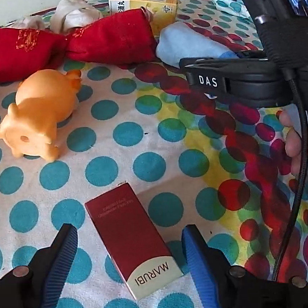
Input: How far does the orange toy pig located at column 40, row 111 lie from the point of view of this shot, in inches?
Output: Looks like 5.5 inches.
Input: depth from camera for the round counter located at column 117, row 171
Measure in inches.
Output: That's 6.3 inches.
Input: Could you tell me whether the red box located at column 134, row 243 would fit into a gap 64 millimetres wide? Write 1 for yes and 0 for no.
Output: 1
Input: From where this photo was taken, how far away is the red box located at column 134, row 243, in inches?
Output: 4.3 inches, roughly.
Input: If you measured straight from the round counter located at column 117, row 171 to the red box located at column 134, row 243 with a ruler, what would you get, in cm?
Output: roughly 6.4 centimetres
